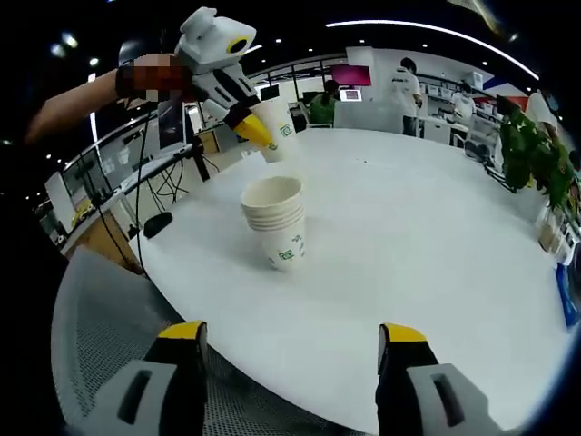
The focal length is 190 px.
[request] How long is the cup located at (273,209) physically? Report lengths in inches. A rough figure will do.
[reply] Looks like 5 inches.
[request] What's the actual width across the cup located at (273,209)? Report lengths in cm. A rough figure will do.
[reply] Just about 6 centimeters.
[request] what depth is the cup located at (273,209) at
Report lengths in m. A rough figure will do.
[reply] Maybe 0.19 meters.
